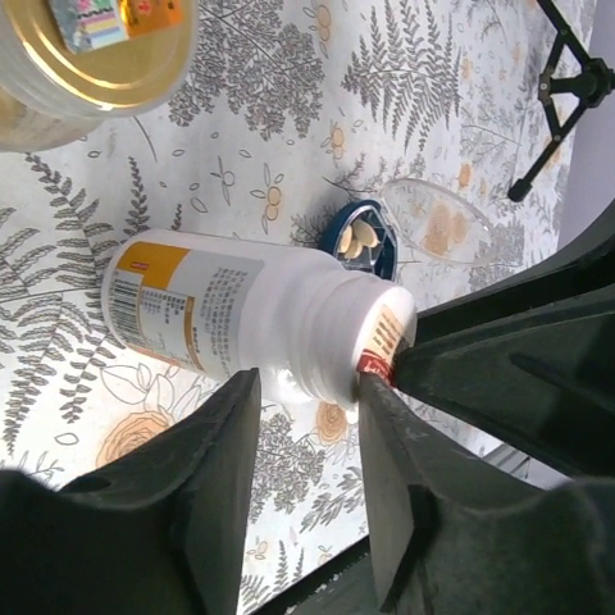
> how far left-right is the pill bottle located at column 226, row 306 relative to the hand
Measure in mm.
left: 23
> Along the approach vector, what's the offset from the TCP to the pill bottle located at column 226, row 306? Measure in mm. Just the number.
23
